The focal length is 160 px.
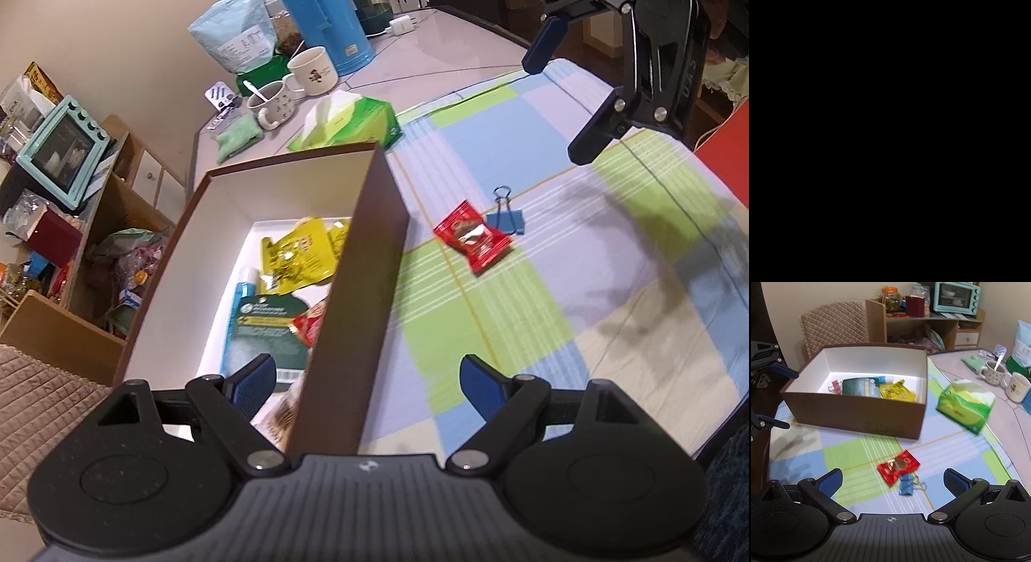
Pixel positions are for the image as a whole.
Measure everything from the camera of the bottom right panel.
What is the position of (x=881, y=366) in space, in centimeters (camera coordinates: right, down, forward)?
(-3.2, -18.3, 50.4)

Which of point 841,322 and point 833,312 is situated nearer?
point 833,312

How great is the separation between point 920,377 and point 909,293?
108.0 cm

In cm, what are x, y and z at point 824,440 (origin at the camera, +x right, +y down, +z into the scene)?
(-16.6, 4.4, 37.3)

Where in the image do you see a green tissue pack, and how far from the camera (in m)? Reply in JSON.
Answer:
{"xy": [965, 408], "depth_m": 0.351}

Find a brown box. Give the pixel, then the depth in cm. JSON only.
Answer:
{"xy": [857, 415], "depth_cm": 33.7}

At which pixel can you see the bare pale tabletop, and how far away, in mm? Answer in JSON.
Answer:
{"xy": [1006, 420], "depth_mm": 405}

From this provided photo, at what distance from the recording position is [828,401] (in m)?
0.317

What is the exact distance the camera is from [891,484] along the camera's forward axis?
0.954 feet

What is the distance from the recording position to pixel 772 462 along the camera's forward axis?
329 mm

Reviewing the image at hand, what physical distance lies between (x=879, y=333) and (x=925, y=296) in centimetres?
42.1

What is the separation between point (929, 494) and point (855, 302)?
1087 mm

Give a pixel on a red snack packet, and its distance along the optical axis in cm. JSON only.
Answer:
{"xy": [898, 468], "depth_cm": 30.5}

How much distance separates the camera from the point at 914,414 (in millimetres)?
302

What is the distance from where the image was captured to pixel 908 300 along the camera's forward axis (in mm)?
818

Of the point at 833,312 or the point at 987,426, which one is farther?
the point at 833,312

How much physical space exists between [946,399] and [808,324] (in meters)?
0.926

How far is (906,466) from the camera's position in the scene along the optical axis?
0.313 m

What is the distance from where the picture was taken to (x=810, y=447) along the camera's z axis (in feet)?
1.177

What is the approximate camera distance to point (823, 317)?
30.68 inches

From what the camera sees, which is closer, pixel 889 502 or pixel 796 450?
pixel 889 502

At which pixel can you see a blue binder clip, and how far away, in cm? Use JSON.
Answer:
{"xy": [906, 487], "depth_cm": 28.7}
